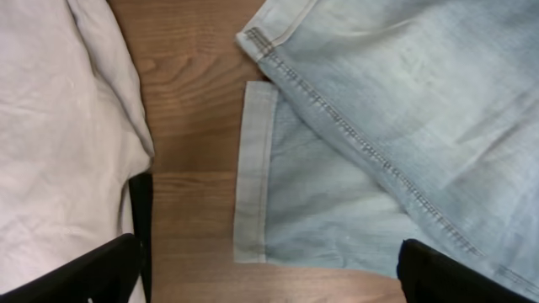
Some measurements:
In reality, the cuffed hem near (252, 168) is 3 cm wide.
The maximum extent of the cuffed hem near (252, 168) is roughly 21 cm.
Seen from the camera, the cuffed hem near (252, 168) lies at a depth of 30 cm.
Along the camera's viewing axis, the beige garment near (58, 109) is 26 cm out.
